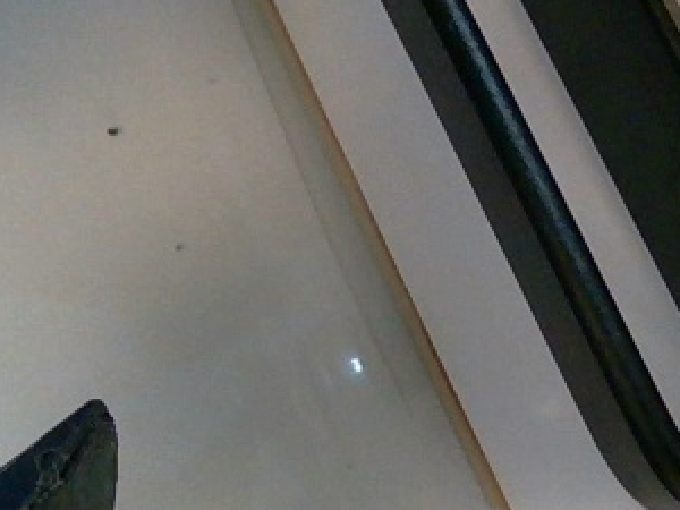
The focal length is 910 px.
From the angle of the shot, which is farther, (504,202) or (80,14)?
(80,14)

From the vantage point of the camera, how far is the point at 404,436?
291 millimetres

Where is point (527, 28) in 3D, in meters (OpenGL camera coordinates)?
(0.033, 0.040, -0.157)

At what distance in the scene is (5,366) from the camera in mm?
270

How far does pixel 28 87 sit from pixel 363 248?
118mm

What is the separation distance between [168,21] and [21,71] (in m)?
0.049

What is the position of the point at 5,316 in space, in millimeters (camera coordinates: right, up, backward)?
(-97, -18, -273)

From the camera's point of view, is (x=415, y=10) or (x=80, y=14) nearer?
(x=415, y=10)

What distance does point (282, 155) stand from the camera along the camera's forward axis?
303 mm

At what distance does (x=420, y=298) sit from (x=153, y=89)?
0.363 ft

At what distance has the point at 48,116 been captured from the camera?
28.9 cm

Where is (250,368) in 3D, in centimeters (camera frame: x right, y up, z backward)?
(-2.7, -3.5, -28.5)

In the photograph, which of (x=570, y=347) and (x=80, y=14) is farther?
(x=80, y=14)

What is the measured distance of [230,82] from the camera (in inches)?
11.99

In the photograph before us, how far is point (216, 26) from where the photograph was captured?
308 mm

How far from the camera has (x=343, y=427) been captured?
0.943 feet

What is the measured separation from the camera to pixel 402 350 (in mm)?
297

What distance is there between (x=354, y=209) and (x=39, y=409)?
11.4cm

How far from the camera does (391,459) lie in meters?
0.288

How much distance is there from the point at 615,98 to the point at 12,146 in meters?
0.203
